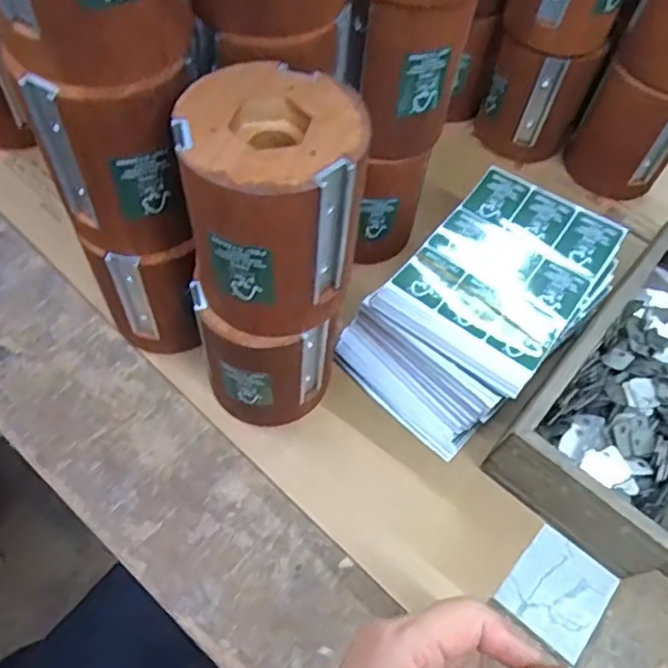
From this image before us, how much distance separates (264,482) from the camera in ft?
1.239

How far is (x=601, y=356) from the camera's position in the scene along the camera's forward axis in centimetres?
39.2

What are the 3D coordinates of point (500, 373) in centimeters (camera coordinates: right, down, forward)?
(9.8, 2.3, 35.6)

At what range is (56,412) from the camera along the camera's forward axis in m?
0.397

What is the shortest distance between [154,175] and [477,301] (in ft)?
0.668

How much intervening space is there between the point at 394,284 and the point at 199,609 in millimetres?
222

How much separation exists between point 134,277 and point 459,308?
0.193 metres

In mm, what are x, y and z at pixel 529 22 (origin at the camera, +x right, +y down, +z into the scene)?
(145, -232, 451)

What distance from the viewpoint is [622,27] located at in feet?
1.510

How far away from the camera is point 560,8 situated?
428mm

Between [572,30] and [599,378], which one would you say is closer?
[599,378]

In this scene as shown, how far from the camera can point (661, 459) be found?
356 millimetres

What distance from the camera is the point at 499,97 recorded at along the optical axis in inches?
19.98

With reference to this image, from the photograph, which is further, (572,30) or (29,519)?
(29,519)

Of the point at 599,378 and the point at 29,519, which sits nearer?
the point at 599,378

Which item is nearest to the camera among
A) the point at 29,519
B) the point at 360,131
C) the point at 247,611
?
the point at 360,131

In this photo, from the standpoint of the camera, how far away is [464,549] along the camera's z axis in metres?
0.411

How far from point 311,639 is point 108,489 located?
0.493 feet

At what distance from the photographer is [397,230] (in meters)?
0.447

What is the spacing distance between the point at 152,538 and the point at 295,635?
0.100 metres

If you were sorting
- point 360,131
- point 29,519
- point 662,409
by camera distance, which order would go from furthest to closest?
point 29,519 → point 662,409 → point 360,131

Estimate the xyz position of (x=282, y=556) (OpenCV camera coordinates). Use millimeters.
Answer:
(-30, 131, 356)

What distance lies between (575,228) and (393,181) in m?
0.128
